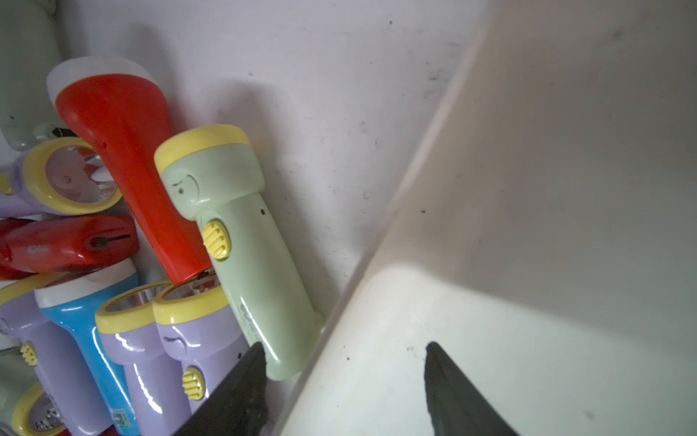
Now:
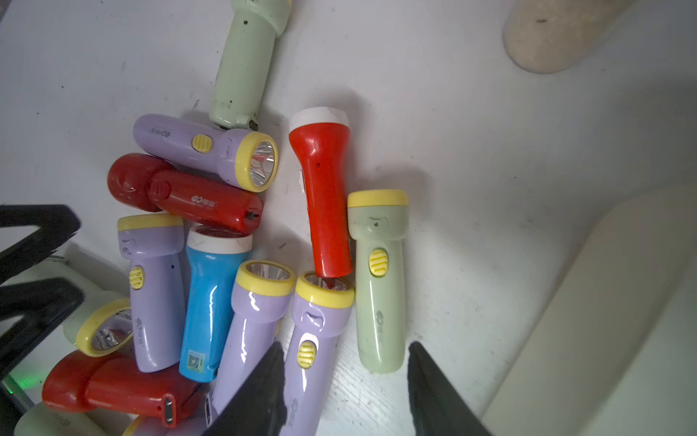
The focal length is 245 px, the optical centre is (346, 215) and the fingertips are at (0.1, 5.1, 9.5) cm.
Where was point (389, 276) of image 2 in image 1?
[239, 252]
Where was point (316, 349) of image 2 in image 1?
[202, 373]
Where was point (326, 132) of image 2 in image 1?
[81, 95]
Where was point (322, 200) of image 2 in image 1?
[137, 188]
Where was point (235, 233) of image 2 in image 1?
[91, 270]
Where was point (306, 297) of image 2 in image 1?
[160, 318]
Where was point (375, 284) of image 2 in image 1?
[224, 271]
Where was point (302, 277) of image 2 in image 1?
[161, 293]
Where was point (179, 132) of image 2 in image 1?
out of view
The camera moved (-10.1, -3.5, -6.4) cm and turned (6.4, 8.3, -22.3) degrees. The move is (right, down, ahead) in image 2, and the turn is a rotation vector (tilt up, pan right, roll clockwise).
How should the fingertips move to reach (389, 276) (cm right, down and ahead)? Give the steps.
In image 1: (239, 252)
Lens distortion: small
Corrected for the turn = (239, 252) rotated by (-6.4, -8.3, 22.3) degrees = (180, 229)
Parallax in x = 180 - 389 = -209 px
Pixels from centre = 180 - 346 = -166 px
Depth = (focal length * move right - pixels from centre * move ahead) / parallax = (245 * (-10.1) - (-166) * (-6.4)) / (-209) = (-2474.5 - 1062.4) / (-209) = -3536.9 / (-209) = 16.9 cm
Right of the camera: about 3.0 cm
Down from the camera: about 3.9 cm
From the fingertips = (right, down, depth) - fingertips = (3.0, 3.9, 16.9) - (0.1, 5.1, 9.5) = (2.9, -1.2, 7.4) cm
If I closed now, would that point be between the fingertips? no
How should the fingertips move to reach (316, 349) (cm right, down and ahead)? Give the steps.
In image 1: (202, 373)
Lens distortion: small
Corrected for the turn = (202, 373) rotated by (-6.4, -8.3, 22.3) degrees = (68, 348)
Parallax in x = 68 - 316 = -248 px
Pixels from centre = 68 - 346 = -278 px
Depth = (focal length * move right - pixels from centre * move ahead) / parallax = (245 * (-10.1) - (-278) * (-6.4)) / (-248) = (-2474.5 - 1779.2) / (-248) = -4253.7 / (-248) = 17.2 cm
Right of the camera: about -2.1 cm
Down from the camera: about 8.8 cm
From the fingertips = (right, down, depth) - fingertips = (-2.1, 8.8, 17.2) - (0.1, 5.1, 9.5) = (-2.2, 3.7, 7.7) cm
If I closed now, would that point be between the fingertips? no
